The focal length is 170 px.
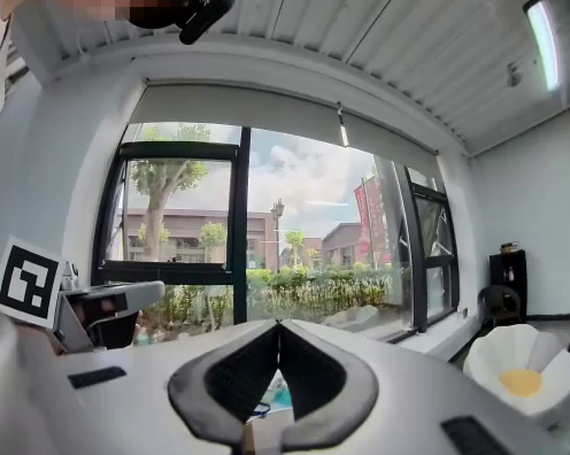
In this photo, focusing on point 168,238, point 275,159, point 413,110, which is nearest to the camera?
point 168,238

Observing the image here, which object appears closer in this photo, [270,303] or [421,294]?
[270,303]

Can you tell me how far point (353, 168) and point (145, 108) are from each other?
1762 millimetres

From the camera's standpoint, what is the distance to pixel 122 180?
2.972 feet

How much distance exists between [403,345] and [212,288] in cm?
157.3

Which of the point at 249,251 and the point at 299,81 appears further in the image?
the point at 299,81

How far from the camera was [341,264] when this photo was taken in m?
1.278

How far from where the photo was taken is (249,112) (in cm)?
116.7

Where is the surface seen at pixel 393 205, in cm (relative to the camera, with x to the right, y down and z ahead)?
(111.3, -23.7, 161.9)

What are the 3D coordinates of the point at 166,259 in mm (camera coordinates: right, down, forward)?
(-731, 189, 923)

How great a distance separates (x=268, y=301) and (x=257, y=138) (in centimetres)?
114.3

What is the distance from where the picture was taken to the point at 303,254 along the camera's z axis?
1175mm

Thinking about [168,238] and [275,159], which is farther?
[275,159]

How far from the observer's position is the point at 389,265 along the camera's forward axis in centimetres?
146.8

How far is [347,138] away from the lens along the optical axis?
139.8cm

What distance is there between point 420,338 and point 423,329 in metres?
0.158

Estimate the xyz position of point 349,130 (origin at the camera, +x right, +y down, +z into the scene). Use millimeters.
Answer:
(595, -892, 1435)

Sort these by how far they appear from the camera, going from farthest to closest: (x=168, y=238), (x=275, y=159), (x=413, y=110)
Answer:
(x=413, y=110)
(x=275, y=159)
(x=168, y=238)

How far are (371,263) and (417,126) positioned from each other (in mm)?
1748

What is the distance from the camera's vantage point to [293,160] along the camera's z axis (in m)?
1.254

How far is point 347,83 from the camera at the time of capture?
1.290 meters

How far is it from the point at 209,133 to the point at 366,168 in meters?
1.377

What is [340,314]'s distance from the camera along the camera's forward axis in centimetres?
121.2
